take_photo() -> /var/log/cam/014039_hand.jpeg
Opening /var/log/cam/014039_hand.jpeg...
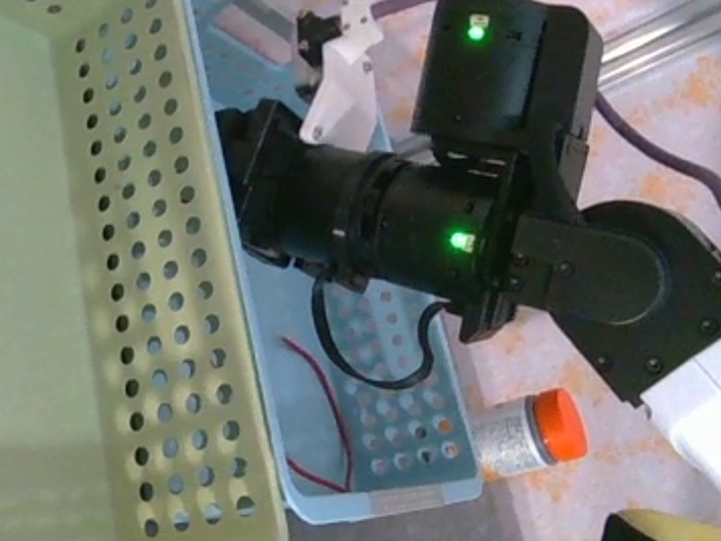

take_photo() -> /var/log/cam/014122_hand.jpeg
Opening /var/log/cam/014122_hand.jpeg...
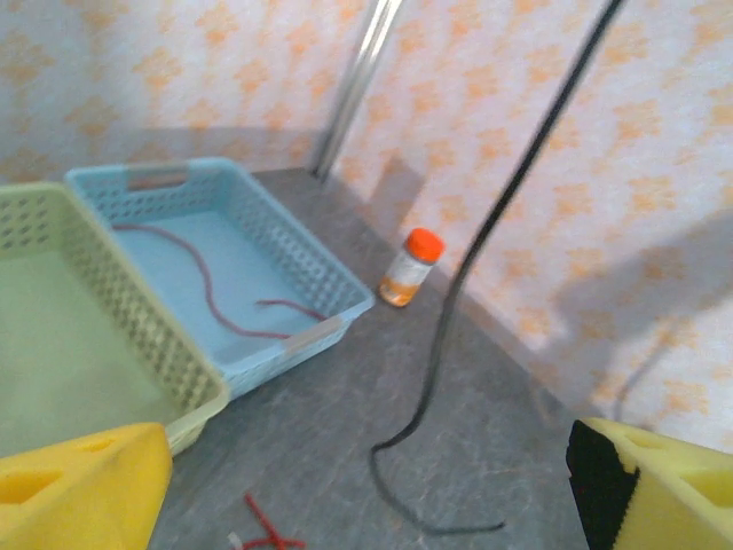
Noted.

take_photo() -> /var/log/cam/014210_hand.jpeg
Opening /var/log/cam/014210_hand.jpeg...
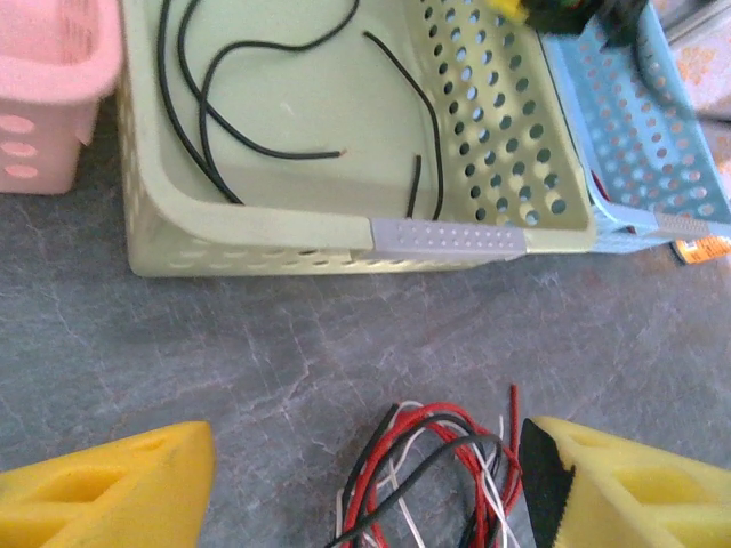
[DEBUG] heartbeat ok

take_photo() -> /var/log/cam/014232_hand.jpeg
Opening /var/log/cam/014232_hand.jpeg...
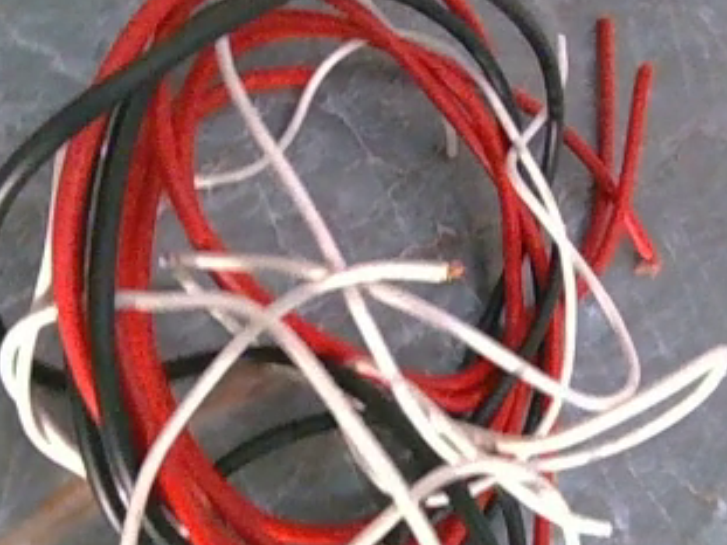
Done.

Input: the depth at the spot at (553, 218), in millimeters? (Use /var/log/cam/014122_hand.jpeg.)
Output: 653
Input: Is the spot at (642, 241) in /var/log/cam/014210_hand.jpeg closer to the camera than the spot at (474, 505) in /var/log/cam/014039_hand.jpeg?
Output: yep
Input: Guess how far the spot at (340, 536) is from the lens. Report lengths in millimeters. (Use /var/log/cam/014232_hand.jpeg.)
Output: 148
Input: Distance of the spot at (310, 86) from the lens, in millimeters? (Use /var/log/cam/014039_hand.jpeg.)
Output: 403
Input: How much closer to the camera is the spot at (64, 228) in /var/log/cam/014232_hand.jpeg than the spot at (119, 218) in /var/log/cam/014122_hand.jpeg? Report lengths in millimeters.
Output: 419
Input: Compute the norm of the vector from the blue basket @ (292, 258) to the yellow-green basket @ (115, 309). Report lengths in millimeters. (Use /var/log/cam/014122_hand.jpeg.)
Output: 215
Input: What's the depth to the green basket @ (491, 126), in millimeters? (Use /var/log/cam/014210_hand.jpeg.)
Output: 265
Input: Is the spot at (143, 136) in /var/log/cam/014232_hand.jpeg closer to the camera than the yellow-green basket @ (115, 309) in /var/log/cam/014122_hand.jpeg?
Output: yep
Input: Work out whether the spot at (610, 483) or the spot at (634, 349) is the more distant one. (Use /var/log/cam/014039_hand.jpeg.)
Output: spot at (610, 483)
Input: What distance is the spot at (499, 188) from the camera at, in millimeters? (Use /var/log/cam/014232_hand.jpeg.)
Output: 177
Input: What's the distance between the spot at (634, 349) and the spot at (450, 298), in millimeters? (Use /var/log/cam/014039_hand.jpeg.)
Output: 76
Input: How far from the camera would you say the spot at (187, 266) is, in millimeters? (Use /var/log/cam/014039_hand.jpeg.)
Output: 337
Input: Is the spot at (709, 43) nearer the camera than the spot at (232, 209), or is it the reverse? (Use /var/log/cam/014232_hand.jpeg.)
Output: spot at (232, 209)
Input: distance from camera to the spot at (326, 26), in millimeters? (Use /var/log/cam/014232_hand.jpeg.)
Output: 167
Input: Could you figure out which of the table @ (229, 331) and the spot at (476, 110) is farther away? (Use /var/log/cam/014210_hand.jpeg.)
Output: spot at (476, 110)
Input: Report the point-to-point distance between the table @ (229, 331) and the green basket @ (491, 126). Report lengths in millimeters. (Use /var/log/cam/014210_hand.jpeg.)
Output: 190
